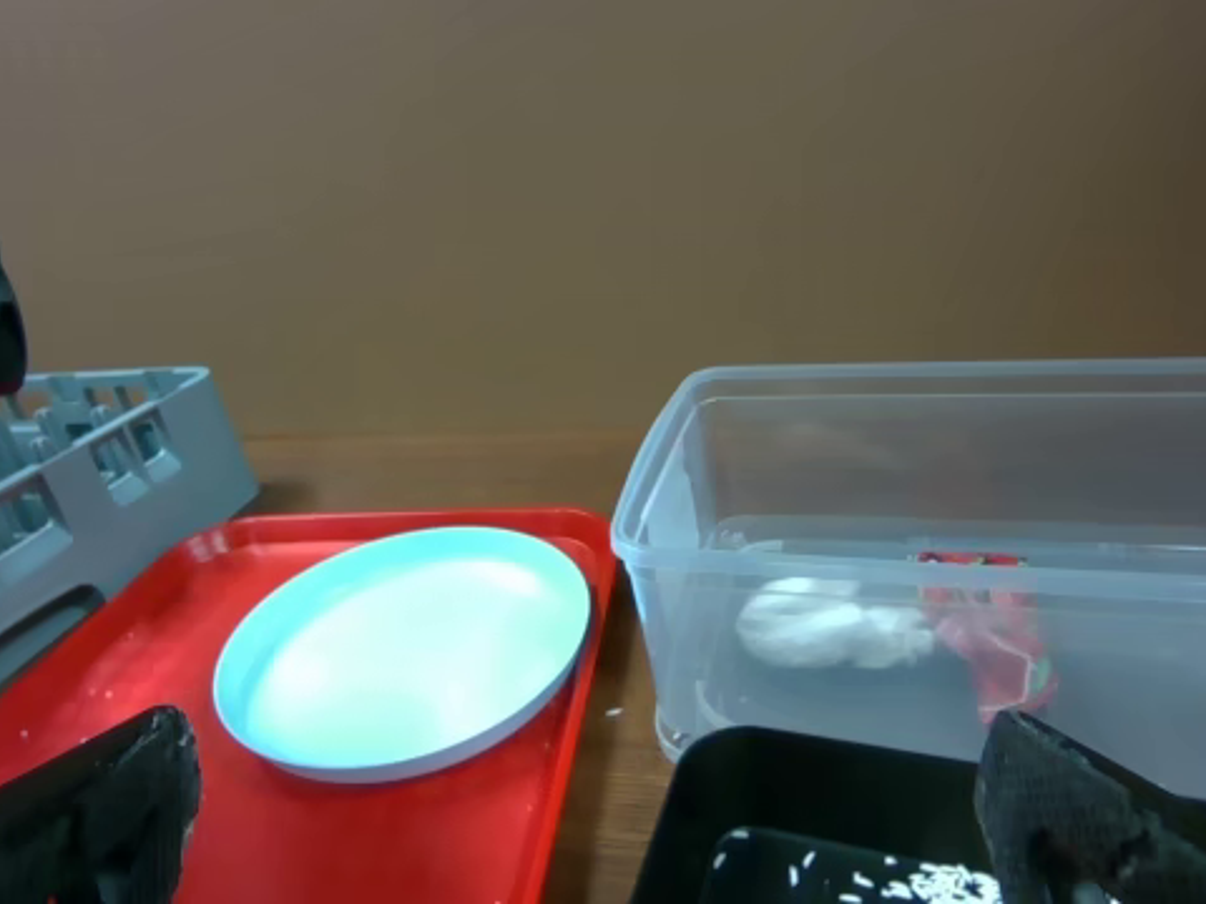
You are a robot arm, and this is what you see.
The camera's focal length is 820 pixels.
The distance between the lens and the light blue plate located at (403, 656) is 40.7 centimeters.
